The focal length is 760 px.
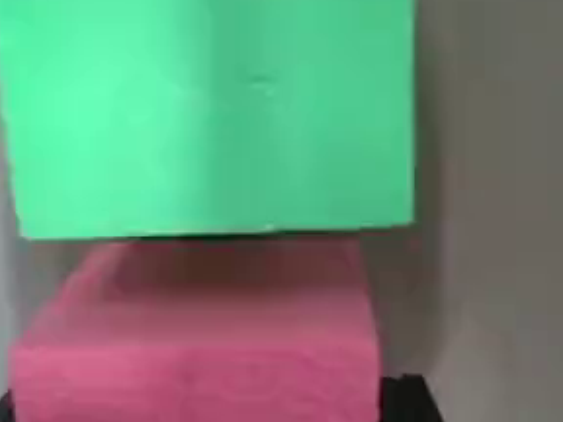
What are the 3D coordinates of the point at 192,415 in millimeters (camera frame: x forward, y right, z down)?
(112, -13, 30)

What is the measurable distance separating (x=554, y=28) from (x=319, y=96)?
0.251ft

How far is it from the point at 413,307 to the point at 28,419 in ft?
0.308

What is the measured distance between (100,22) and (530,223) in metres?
0.108

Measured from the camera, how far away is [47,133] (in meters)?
0.111

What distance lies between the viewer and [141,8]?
0.106 m

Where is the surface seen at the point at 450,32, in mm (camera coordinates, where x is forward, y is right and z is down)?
(160, 36, -38)

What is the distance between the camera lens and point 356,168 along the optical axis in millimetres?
112

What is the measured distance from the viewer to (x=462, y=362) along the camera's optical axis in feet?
0.590

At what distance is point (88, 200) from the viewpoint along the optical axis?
0.113m

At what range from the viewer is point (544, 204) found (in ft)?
0.557

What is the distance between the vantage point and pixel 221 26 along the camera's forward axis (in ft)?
0.349

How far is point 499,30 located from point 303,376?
0.090 meters

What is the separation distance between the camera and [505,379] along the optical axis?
0.181 metres

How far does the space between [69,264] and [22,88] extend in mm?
74

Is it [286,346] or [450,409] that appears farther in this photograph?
[450,409]

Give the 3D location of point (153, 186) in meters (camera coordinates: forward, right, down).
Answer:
(0.112, -0.019, -0.004)

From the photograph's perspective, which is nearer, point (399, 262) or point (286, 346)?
point (286, 346)

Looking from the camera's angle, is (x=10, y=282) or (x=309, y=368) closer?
(x=309, y=368)

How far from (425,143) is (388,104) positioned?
0.194ft

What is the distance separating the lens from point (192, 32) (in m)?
0.107
